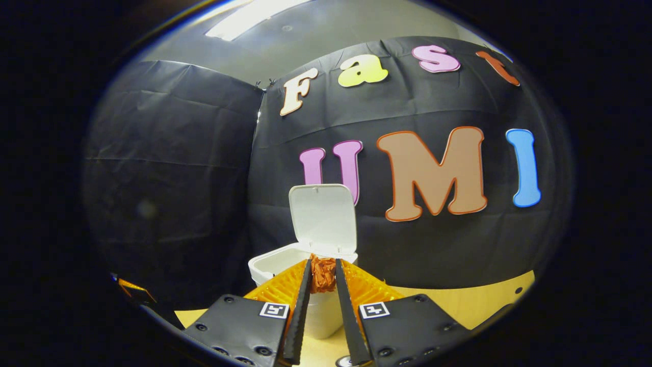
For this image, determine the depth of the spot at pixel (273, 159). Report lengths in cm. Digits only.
89.8
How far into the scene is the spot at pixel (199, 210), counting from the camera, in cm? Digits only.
69.3
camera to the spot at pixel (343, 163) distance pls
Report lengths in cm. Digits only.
63.4
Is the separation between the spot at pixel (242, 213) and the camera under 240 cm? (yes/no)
yes
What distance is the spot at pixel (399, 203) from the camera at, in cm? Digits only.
50.7
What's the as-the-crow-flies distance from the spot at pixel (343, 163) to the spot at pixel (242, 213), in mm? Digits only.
762
